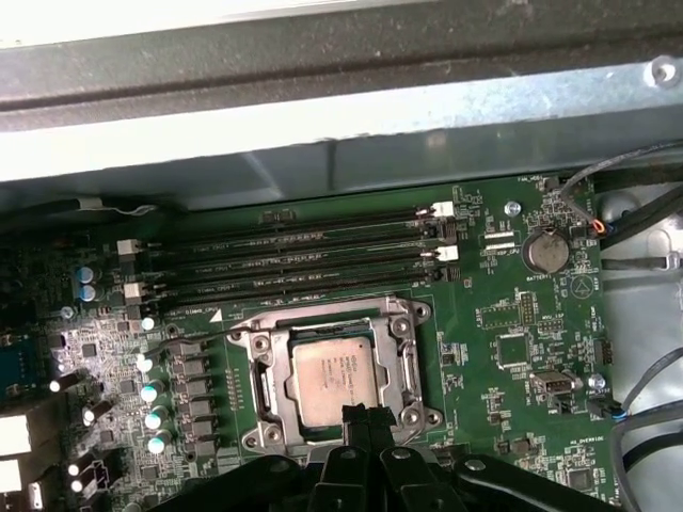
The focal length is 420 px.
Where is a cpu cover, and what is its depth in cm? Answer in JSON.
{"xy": [276, 377], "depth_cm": 20.6}
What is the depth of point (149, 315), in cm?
20.0
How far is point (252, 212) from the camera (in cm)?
21.0
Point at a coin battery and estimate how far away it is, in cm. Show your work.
Location: (548, 251)
Opposite edges: (522, 250), (570, 250)
Size in the image = 570 - 522 = 48 px
Actual size ≈ 2.3 cm
Distance = focal length × actual size / size in the image = 420 × 2.3 / 48 = 20.1 cm
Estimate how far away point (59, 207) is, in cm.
15.9
